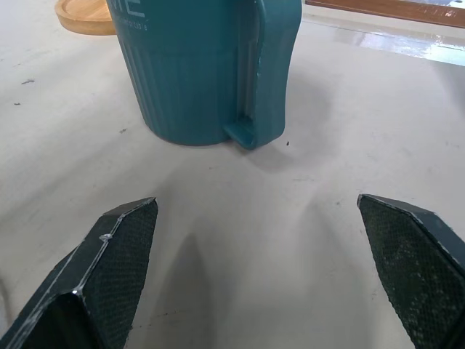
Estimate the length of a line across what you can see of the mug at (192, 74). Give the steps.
Actual span ~ 7.5 cm
Opposite edges: (129, 74), (287, 74)
Span in pixels = 287 - 129 = 158 px
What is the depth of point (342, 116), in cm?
17.5
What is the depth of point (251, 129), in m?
0.142
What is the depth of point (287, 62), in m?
0.118
